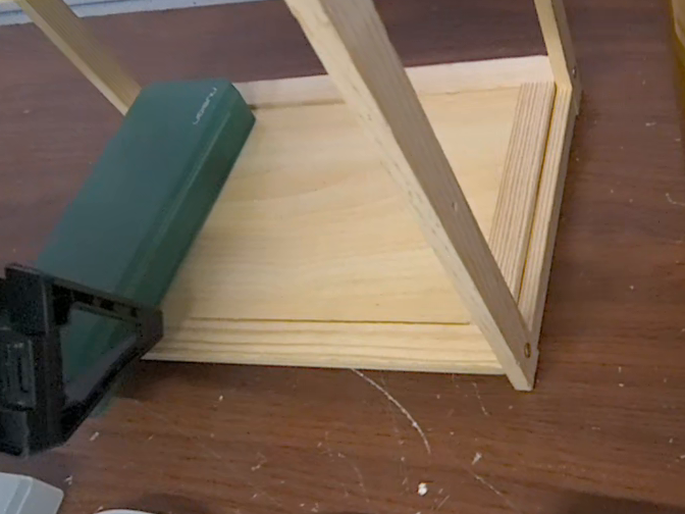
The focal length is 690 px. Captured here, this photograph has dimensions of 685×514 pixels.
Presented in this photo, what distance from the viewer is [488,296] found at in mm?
258

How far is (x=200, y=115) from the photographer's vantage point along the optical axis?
46.9cm

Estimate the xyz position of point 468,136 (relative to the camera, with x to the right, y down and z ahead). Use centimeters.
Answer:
(7.4, -6.3, 39.0)

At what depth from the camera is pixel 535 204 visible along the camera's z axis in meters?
0.345

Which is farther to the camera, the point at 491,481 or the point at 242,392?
the point at 242,392

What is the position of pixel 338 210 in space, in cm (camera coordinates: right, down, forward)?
(0.3, -2.4, 40.7)

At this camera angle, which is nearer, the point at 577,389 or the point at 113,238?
the point at 577,389

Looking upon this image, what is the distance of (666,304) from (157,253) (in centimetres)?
28.2

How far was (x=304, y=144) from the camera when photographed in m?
0.451

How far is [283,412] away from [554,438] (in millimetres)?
146

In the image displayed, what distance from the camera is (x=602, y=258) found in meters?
0.330

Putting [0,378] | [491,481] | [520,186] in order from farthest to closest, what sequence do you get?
[520,186]
[0,378]
[491,481]

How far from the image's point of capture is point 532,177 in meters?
0.355

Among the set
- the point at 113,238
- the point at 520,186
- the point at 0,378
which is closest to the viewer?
the point at 0,378

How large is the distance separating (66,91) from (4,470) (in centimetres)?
33.0

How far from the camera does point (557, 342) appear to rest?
31.7 centimetres

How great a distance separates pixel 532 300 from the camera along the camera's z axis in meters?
0.316

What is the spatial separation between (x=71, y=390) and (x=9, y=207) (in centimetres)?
29.3

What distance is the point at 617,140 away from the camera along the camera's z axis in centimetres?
36.6

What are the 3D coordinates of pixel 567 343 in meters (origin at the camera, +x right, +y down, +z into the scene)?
(0.109, 0.038, 0.314)

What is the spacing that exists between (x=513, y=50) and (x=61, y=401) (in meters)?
0.315

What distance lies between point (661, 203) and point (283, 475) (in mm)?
231

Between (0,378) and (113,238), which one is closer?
(0,378)
